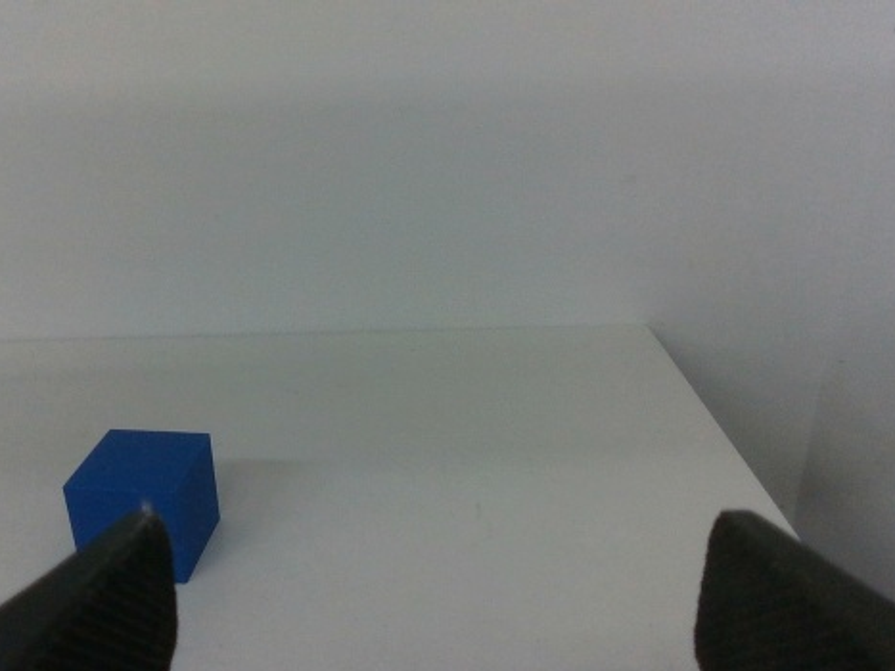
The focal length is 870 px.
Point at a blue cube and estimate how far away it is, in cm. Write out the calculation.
Position in the image: (146, 466)
Edges: (67, 502), (216, 508)
Apparent span = √((216 − 67)² + (508 − 502)²) = 149 px
Actual span ≈ 7.0 cm
Depth = focal length × actual span ÷ apparent span = 870 × 7.0 ÷ 149 = 40.9 cm
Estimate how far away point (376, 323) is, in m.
0.666
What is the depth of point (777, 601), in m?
0.097
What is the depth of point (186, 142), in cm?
60.1
